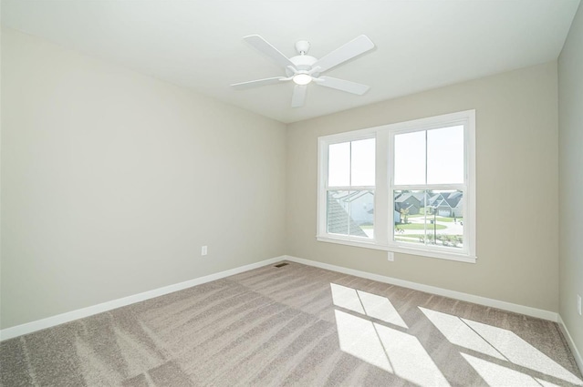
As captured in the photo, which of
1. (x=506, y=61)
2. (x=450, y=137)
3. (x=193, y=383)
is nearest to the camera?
(x=193, y=383)

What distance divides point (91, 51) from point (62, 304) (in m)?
2.46

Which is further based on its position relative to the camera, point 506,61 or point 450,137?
point 450,137

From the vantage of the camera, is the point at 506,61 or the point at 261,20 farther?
the point at 506,61

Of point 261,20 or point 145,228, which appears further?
point 145,228

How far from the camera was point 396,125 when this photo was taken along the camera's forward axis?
11.7 ft

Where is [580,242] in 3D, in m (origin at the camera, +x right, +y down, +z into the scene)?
(2.08, 0.35, 1.84)

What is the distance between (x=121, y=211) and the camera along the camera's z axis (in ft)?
9.22

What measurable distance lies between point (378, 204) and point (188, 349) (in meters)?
2.91

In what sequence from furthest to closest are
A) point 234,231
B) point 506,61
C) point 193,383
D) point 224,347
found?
point 234,231 > point 506,61 > point 224,347 > point 193,383

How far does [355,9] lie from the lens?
6.28ft

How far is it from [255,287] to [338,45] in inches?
116

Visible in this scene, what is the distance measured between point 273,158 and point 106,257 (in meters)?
2.85

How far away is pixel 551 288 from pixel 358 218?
2.21m

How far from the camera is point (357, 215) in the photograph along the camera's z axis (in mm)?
4049

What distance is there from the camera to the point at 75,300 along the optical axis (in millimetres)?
2485

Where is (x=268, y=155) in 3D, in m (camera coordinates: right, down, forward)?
(-0.40, -0.68, 4.56)

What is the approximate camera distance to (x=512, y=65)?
8.70 feet

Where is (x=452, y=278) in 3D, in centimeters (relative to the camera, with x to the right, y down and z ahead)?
(194, 102, 309)

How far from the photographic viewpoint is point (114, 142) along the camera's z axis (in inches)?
108

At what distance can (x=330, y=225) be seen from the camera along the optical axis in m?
4.37

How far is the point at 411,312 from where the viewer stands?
268 cm

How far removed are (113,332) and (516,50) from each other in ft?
14.7
